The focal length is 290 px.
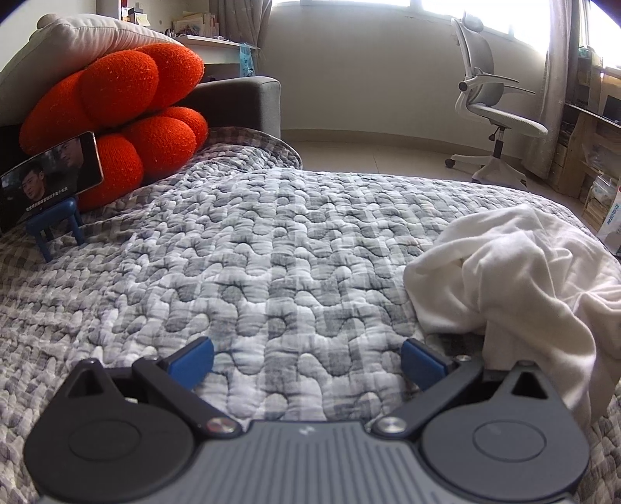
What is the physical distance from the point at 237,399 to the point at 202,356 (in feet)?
0.089

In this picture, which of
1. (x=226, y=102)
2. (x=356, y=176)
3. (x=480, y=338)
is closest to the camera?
(x=480, y=338)

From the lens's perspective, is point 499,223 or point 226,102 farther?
point 226,102

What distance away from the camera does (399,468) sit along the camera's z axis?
45 millimetres

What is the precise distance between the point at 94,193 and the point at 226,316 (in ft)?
0.987

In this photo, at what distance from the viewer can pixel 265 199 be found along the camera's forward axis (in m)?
0.278

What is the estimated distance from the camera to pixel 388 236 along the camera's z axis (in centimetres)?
24.0

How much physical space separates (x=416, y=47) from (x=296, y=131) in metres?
1.083

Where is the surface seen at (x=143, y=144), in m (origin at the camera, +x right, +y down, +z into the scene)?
(-0.236, -0.190, 0.345)

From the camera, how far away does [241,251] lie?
0.715ft

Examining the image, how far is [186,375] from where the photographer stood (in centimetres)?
10.7

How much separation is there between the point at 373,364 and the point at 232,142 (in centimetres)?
54.7

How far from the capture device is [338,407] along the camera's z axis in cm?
12.7

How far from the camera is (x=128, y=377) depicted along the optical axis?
0.081 metres

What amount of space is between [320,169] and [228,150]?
1.095 metres

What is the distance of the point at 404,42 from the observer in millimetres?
1401

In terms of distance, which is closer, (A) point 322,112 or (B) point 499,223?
(B) point 499,223

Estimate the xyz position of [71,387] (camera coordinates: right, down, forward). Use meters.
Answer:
(-0.073, 0.035, 0.063)

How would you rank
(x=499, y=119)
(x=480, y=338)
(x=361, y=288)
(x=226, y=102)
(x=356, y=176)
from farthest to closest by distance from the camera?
(x=499, y=119)
(x=226, y=102)
(x=356, y=176)
(x=361, y=288)
(x=480, y=338)

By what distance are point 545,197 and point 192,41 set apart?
2.125 meters

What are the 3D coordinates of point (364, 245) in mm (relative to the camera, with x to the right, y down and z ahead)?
(47, -22, 227)

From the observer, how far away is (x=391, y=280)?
0.644 feet
